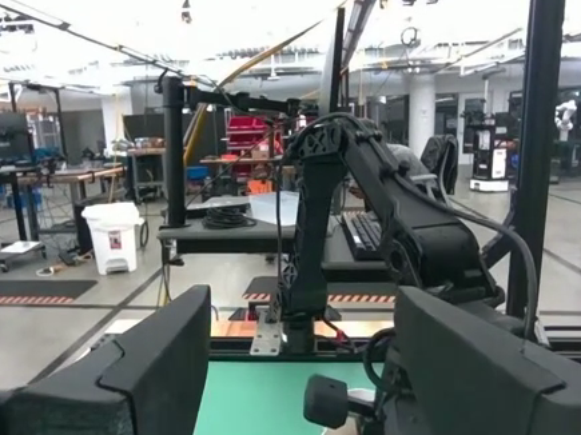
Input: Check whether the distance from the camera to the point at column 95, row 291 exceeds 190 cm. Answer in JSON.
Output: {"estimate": true}
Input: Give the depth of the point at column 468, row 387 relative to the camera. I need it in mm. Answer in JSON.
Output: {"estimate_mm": 76}
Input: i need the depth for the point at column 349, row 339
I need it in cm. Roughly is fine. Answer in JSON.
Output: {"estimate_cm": 77}
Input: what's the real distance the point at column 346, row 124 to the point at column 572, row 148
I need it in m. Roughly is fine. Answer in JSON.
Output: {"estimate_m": 6.32}
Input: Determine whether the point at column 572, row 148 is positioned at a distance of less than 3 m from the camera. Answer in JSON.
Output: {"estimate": false}
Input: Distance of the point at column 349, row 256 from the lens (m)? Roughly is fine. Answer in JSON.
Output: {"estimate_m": 1.13}
